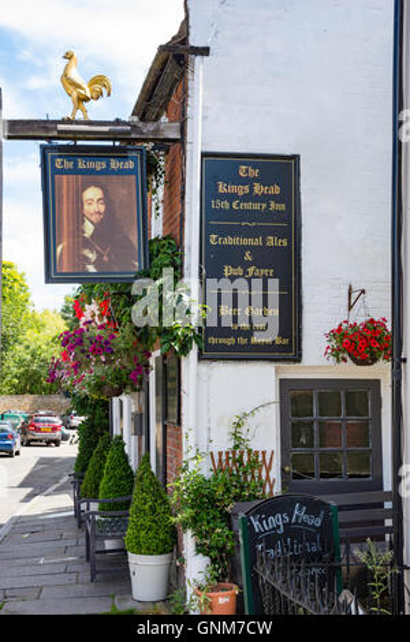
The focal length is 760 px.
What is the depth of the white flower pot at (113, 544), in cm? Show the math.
Endpoints: (104, 545), (124, 543)
Actual span ~ 26.6 cm
Apparent span = sqrt((124 - 104)**2 + (545 - 543)**2) = 20 px
Depth = focal length * actual span / apparent span = 760 * 26.6 / 20 = 1010.8 cm
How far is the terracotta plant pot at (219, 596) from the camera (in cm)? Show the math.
Endpoints: (195, 593), (238, 593)
Actual span ~ 36.2 cm
Apparent span = 238 - 195 = 43 px
Depth = focal length * actual span / apparent span = 760 * 36.2 / 43 = 639.8 cm
